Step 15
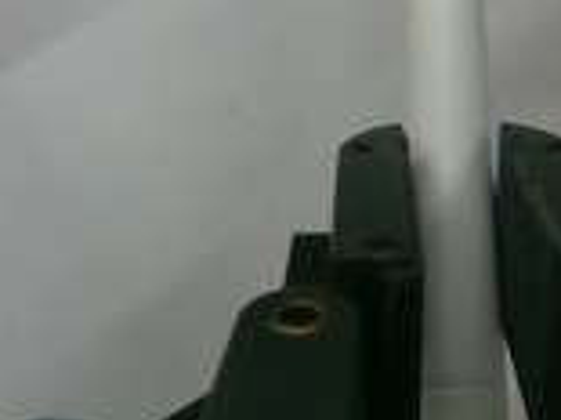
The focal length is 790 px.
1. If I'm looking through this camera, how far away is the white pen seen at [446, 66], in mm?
93 mm
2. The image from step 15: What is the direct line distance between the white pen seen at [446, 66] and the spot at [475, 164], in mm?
13 mm
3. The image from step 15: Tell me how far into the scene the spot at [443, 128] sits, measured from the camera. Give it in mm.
90 mm
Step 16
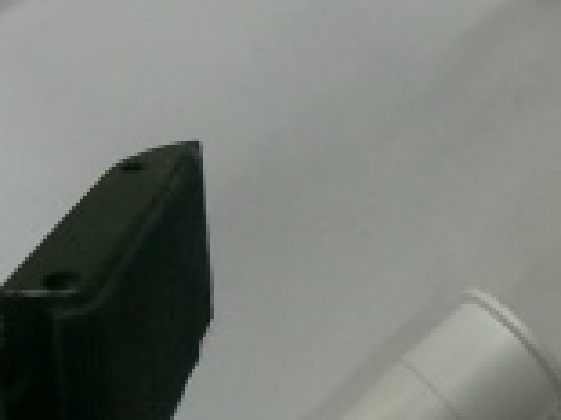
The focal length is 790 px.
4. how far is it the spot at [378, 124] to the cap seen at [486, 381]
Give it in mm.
77 mm
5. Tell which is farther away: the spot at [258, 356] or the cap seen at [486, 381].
the spot at [258, 356]
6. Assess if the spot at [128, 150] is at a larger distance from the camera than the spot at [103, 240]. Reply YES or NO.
YES
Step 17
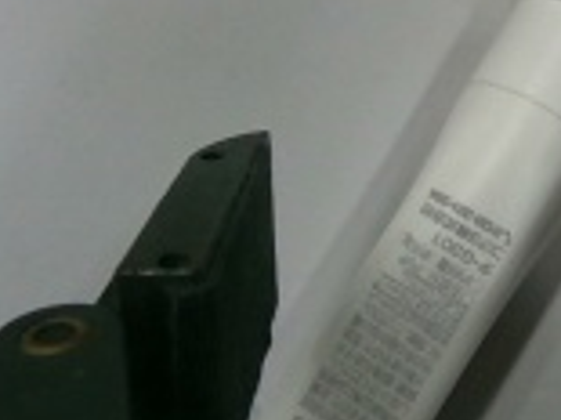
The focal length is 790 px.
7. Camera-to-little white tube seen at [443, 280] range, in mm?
108 mm
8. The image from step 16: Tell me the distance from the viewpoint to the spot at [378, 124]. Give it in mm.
186 mm
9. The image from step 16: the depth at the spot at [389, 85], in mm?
192 mm
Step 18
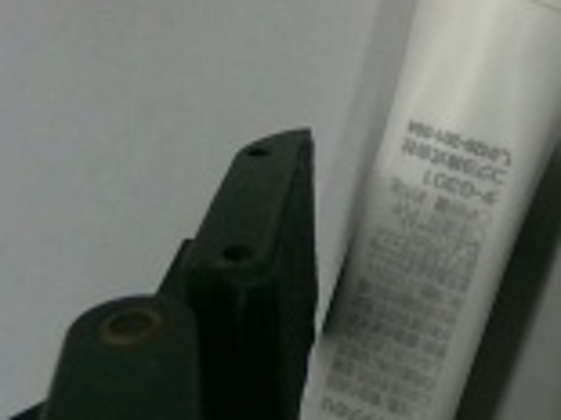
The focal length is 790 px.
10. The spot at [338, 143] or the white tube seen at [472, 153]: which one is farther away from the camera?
the spot at [338, 143]
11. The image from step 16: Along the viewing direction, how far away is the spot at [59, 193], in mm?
194 mm
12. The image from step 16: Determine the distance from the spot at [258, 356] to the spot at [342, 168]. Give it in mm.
47 mm
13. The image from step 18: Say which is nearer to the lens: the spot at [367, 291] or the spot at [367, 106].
the spot at [367, 291]
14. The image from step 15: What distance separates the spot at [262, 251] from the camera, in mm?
182 mm
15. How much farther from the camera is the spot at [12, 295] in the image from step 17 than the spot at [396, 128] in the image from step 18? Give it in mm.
52 mm
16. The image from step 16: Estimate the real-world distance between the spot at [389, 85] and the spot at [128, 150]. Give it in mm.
66 mm
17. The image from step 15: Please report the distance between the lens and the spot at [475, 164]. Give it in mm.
90 mm
